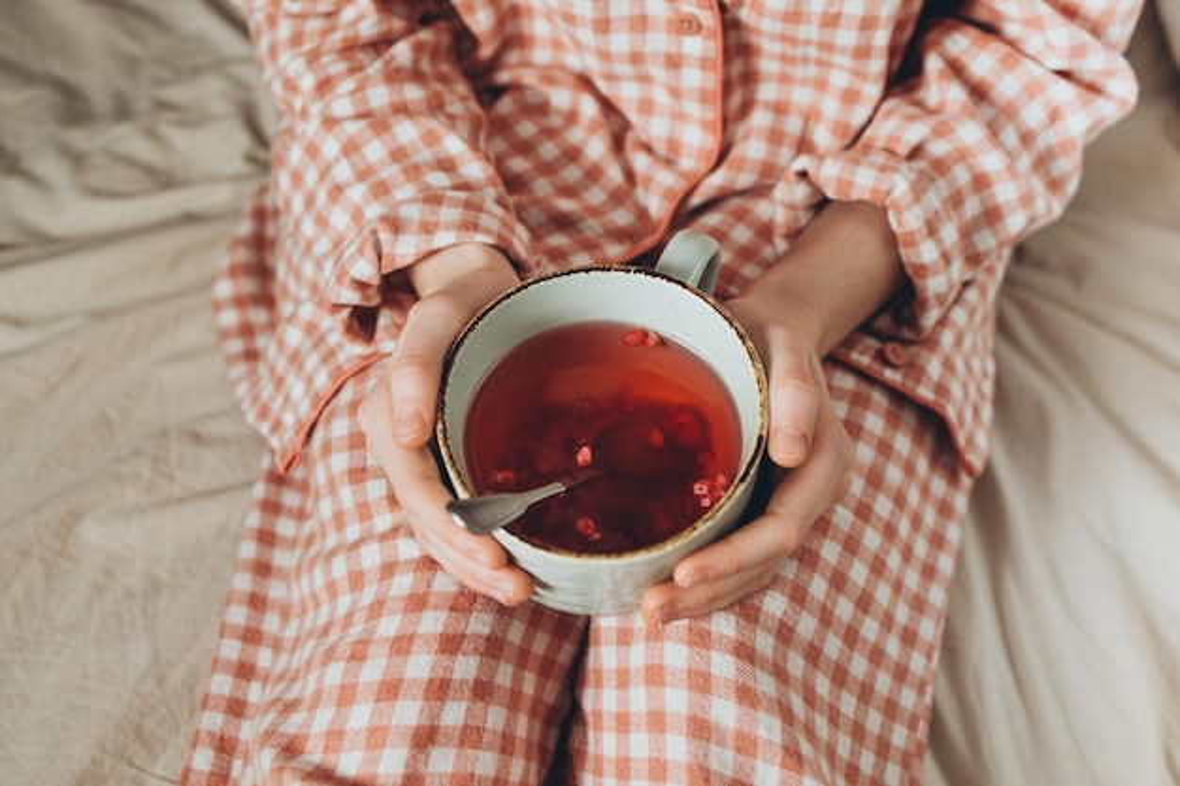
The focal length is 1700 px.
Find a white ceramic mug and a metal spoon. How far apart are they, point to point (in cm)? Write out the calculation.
White ceramic mug: pixel (660, 313), depth ~ 52.7 cm
Metal spoon: pixel (609, 458), depth ~ 51.1 cm
Offset in the image plane ~ 4.7 cm
Depth offset = 52.7 - 51.1 = 1.6 cm
Distance = sqrt(offset in the image plane**2 + depth offset**2) = sqrt(4.7**2 + 1.6**2) = 5.0 cm
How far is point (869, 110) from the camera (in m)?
0.641
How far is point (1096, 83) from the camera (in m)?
0.621
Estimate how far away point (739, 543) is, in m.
0.510
